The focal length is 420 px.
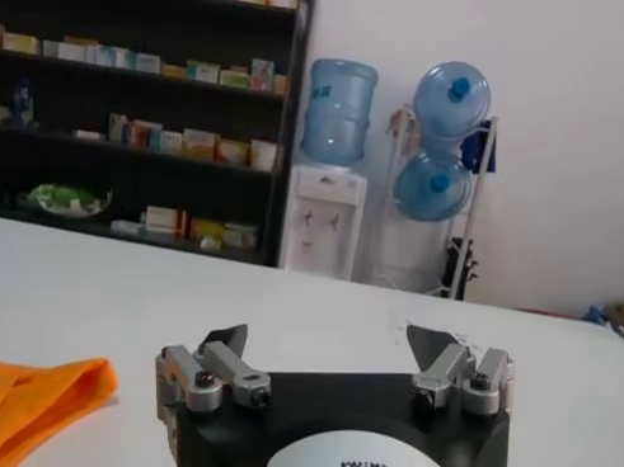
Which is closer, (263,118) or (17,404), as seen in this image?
(17,404)

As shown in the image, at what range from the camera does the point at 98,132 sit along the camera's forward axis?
6.647 ft

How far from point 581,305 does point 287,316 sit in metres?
2.06

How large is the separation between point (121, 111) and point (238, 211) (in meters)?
0.74

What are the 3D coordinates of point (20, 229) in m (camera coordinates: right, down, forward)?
(-0.507, -0.008, 0.714)

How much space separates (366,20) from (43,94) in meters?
1.58

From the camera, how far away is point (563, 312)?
208.2 cm

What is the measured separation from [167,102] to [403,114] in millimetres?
1114

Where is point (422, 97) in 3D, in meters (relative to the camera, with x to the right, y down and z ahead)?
(0.409, -0.506, 1.545)

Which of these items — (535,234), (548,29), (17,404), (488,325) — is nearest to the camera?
(17,404)

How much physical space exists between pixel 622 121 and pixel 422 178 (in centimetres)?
104.5

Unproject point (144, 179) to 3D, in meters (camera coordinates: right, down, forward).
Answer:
(-0.826, -0.265, 2.036)

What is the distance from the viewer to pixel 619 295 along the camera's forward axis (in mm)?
2041

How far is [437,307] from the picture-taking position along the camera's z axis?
662mm

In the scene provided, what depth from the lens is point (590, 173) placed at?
1915 millimetres

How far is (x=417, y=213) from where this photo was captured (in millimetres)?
1626

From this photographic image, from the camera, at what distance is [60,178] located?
2067 mm

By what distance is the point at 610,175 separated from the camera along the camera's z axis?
1.91 m

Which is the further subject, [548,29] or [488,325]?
[548,29]

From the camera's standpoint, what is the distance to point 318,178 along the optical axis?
1601 millimetres

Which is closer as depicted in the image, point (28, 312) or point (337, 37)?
point (28, 312)

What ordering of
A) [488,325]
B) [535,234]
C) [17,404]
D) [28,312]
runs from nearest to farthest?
[17,404] → [28,312] → [488,325] → [535,234]

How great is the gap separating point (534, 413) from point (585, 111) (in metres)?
1.89
